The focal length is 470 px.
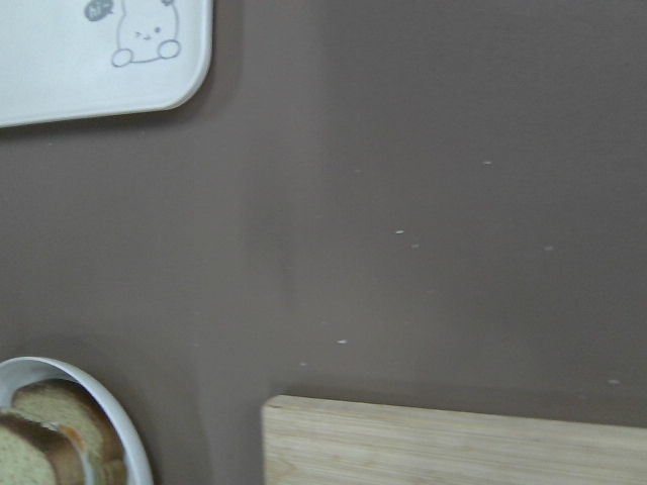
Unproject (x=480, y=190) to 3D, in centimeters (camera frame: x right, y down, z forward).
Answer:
(7.8, -2.5, 23.3)

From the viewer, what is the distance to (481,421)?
0.22 m

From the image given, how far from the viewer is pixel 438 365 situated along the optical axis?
0.24 meters

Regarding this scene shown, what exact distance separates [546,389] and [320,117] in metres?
0.18

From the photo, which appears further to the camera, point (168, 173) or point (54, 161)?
point (54, 161)

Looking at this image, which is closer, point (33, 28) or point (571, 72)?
point (571, 72)

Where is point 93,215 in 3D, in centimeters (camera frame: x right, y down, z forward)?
(-16.9, -1.9, 34.2)

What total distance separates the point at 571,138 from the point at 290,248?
0.16m

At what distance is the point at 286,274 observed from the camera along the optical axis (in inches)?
10.93

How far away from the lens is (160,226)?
1.037 ft

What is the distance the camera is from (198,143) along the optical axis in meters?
0.30

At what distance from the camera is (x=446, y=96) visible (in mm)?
239

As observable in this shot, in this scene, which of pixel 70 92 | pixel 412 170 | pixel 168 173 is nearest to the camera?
pixel 412 170

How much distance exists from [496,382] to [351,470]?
0.287ft

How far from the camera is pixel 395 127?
0.25 metres

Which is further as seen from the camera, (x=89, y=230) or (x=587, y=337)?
(x=89, y=230)

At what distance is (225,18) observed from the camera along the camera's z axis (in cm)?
29.2

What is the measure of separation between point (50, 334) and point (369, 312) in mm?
262

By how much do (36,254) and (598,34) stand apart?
399 mm

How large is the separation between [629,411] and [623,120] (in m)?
0.13

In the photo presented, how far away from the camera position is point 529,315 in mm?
225

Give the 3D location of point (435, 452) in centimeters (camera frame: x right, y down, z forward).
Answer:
(5.3, 10.2, 22.6)

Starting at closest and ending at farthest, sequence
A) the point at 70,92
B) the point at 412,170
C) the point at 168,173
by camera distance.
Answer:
the point at 412,170, the point at 168,173, the point at 70,92
